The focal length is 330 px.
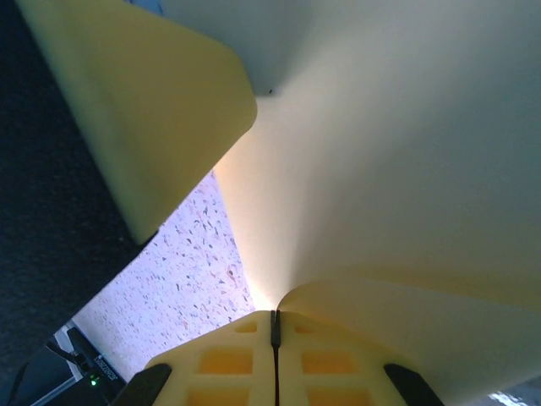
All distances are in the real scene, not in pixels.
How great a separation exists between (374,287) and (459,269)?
0.020 meters

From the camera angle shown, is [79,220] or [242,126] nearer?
[79,220]

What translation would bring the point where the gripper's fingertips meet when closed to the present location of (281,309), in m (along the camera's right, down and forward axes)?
(0.002, -0.002, 0.011)

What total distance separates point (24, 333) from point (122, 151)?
0.083 feet

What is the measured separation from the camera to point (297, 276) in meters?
0.094

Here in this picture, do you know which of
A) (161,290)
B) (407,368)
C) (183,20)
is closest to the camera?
(407,368)

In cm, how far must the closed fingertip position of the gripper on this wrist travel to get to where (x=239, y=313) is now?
3.3

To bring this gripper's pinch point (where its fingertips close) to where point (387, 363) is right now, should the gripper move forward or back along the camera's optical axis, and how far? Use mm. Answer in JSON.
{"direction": "back", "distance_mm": 31}

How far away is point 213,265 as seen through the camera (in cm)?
12.2

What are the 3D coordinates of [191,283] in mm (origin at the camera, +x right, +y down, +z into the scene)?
(-34, 33, 141)

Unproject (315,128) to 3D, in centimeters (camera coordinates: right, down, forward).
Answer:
(0.9, -1.7, 7.1)

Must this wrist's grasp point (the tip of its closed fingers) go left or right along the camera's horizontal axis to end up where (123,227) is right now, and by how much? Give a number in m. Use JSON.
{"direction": "left", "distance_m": 0.020}

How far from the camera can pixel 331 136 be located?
69mm

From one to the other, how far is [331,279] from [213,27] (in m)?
0.069

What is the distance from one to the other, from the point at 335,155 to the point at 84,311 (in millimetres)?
358

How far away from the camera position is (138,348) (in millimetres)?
245

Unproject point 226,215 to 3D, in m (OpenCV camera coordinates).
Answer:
(-0.014, 0.003, 0.105)

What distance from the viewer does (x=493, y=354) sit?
0.209 ft

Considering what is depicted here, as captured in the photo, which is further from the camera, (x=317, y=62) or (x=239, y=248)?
(x=239, y=248)

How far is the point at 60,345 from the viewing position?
0.413 m

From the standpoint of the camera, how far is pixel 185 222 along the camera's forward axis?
0.124 m

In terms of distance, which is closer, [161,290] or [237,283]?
[237,283]

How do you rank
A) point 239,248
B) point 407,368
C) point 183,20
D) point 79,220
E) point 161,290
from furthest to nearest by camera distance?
point 161,290
point 239,248
point 183,20
point 407,368
point 79,220

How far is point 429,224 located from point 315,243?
0.096ft

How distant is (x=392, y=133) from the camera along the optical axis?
0.061 m

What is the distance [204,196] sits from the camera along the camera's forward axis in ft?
0.359

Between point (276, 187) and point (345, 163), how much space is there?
22 mm
